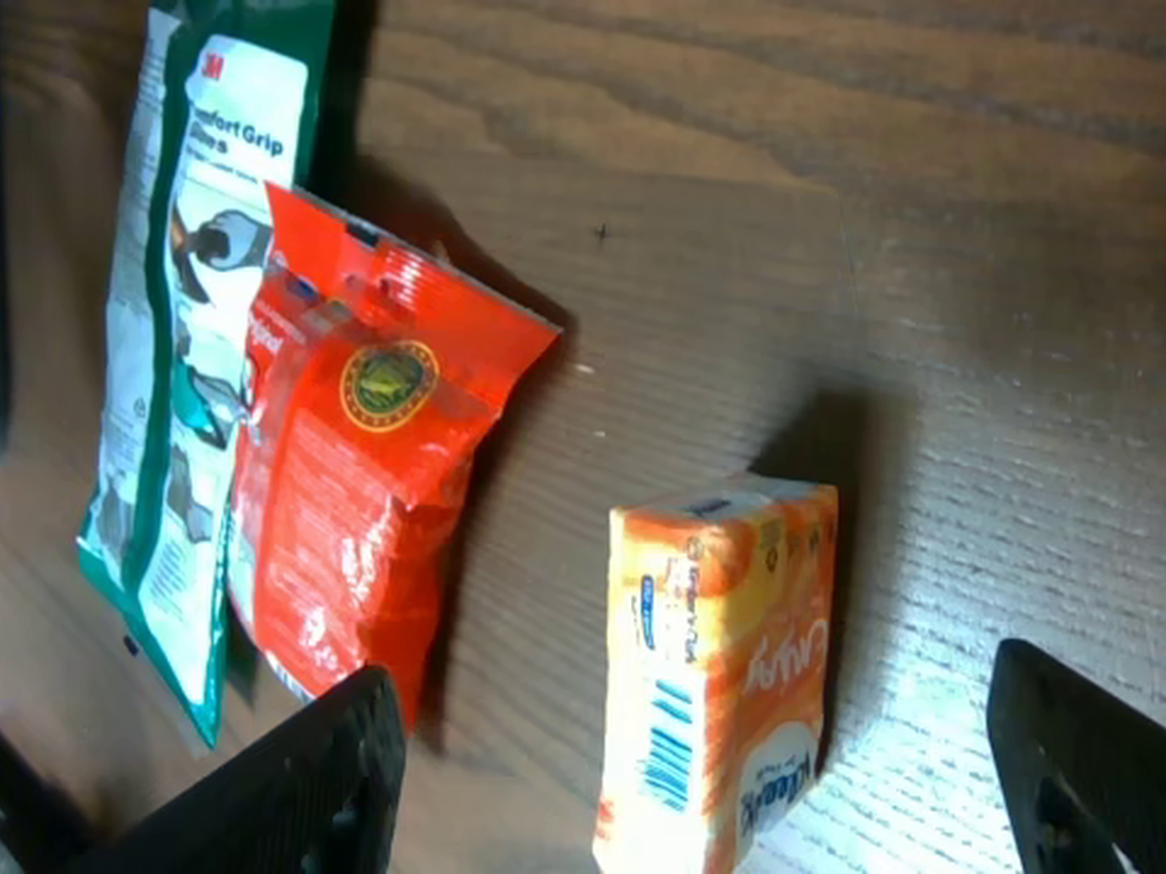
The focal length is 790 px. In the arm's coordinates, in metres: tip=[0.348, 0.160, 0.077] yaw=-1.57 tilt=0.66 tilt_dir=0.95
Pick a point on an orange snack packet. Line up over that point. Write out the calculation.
Orange snack packet: pixel (722, 549)
Going straight down, the gripper lands at: (897, 575)
Offset right in the picture ≈ -0.015 m
Offset up in the picture ≈ 0.013 m
Picture right, in the arm's axes = (cos(yaw), sin(yaw)) = (cos(-1.57), sin(-1.57)) = (0.001, -1.000)
Picture up, in the arm's axes = (-sin(yaw), cos(yaw)) = (1.000, 0.001)
Move = offset right × picture right + offset up × picture up = -0.015 × (0.001, -1.000) + 0.013 × (1.000, 0.001) = (0.013, 0.015) m
Target = tip + move = (0.348, 0.160) + (0.013, 0.015) = (0.361, 0.175) m
Length of the move = √(0.013² + 0.015²) = 0.01985 m
Lined up before moving (within 0.02 m)? 0.01985 < 0.02, so yes
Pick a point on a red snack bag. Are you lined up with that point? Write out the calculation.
Red snack bag: pixel (394, 350)
Going straight down, the gripper lands at: (897, 575)
Offset right in the picture ≈ -0.134 m
Offset up in the picture ≈ 0.050 m
Picture right, in the arm's axes = (cos(yaw), sin(yaw)) = (cos(-1.57), sin(-1.57)) = (0.001, -1.000)
Picture up, in the arm's axes = (-sin(yaw), cos(yaw)) = (1.000, 0.001)
Move = offset right × picture right + offset up × picture up = -0.134 × (0.001, -1.000) + 0.050 × (1.000, 0.001) = (0.050, 0.134) m
Target = tip + move = (0.348, 0.160) + (0.050, 0.134) = (0.398, 0.294) m
Length of the move = √(0.050² + 0.134²) = 0.143 m
Lined up (within 0.02 m)? 0.143 ≥ 0.02, so no
